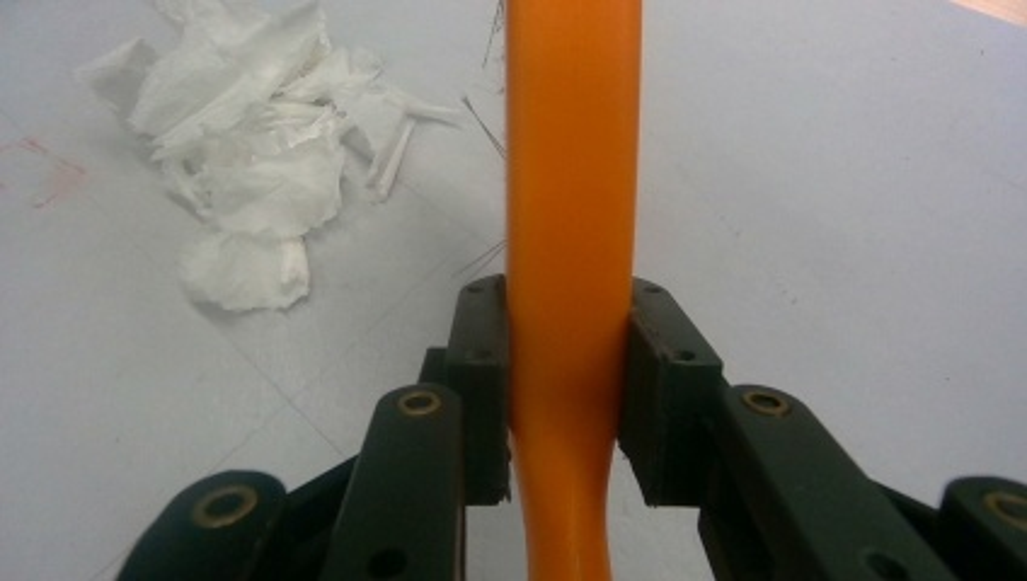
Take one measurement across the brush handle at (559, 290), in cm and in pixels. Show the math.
Actual size ~ 2.1 cm
Edge pixels: (507, 290), (630, 290)
Apparent size = 630 - 507 = 123 px
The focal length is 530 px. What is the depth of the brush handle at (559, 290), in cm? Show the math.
Depth = focal length * actual size / apparent size = 530 * 2.1 / 123 = 9.0 cm
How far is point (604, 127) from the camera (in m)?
0.084
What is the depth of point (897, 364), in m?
0.186
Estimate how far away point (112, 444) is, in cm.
16.8
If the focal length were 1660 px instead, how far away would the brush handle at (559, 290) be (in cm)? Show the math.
Depth = focal length * actual size / apparent size = 1660 * 2.1 / 123 = 28.3 cm
